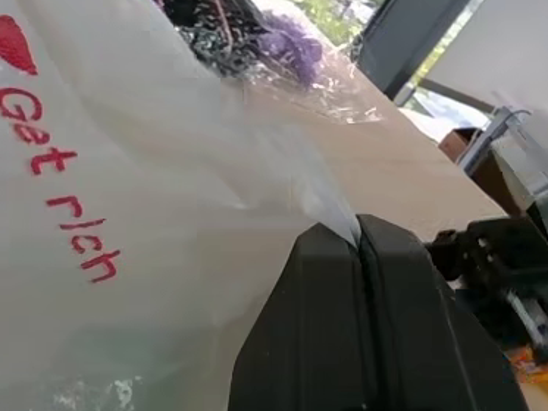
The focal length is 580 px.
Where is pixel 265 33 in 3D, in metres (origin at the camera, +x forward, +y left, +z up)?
(0.559, 0.008, 0.166)

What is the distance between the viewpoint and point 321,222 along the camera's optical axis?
91 mm

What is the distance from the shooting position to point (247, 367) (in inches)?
2.69

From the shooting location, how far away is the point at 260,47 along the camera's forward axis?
562 millimetres

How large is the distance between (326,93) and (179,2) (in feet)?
0.663

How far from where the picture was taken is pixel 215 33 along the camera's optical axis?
1.685ft

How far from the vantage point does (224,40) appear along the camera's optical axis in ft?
1.702

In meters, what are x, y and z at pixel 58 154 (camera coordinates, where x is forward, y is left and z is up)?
(0.100, 0.037, 0.009)

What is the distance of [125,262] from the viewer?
9.8 centimetres

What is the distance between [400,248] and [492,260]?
0.628ft

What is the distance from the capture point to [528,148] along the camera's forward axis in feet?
0.862

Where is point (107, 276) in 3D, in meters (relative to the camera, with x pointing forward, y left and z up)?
(0.096, 0.027, -0.012)

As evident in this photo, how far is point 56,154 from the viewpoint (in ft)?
0.327

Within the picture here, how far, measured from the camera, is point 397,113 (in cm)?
72.7

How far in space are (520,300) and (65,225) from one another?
201 mm
